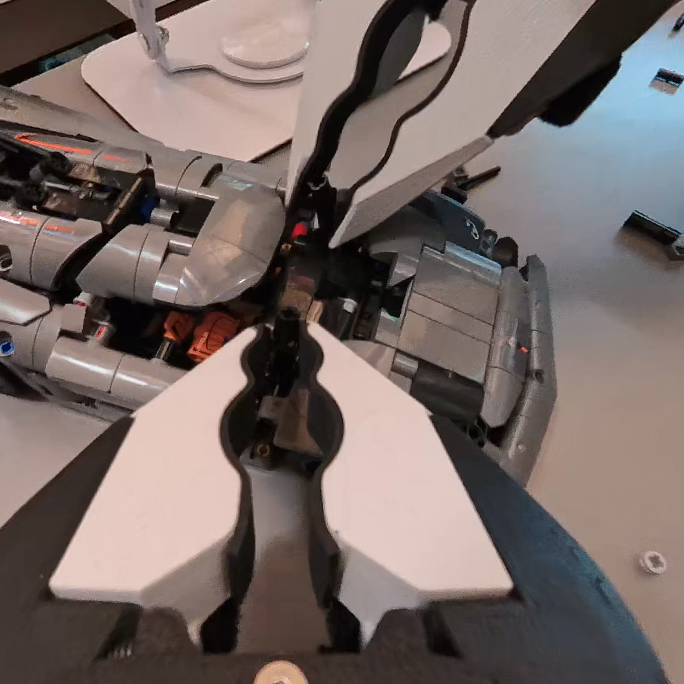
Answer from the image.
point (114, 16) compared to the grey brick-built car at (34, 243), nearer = grey brick-built car at (34, 243)
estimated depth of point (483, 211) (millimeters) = 268
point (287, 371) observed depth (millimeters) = 146
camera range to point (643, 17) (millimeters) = 125
